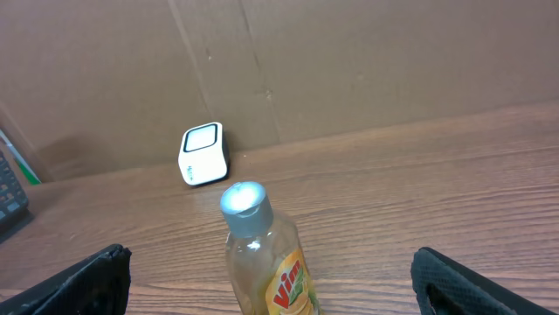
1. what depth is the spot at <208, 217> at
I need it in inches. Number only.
18.2
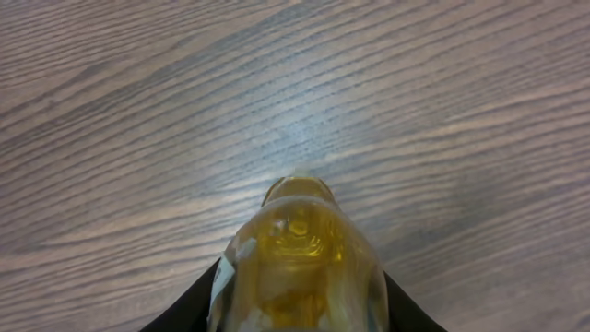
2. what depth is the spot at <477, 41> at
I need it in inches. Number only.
8.9
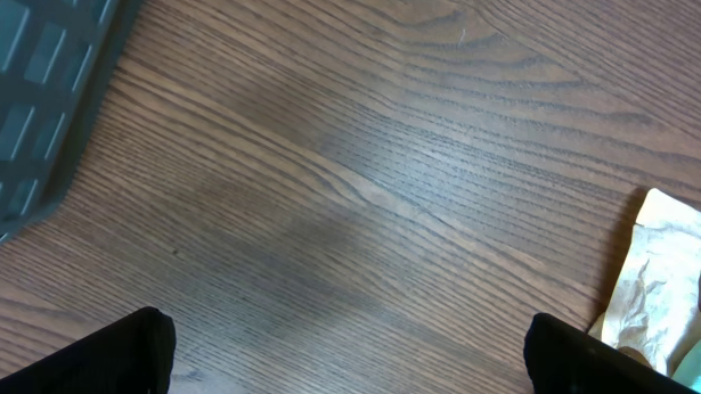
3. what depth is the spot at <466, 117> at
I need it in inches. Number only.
9.5
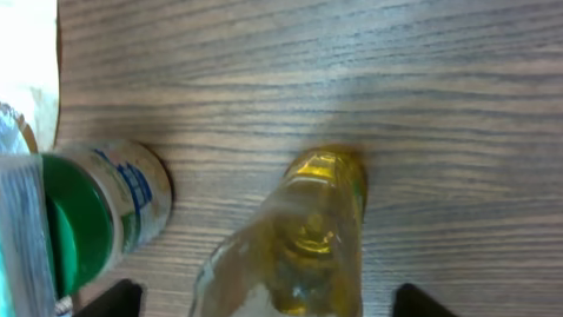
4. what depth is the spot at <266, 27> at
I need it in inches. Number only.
7.9
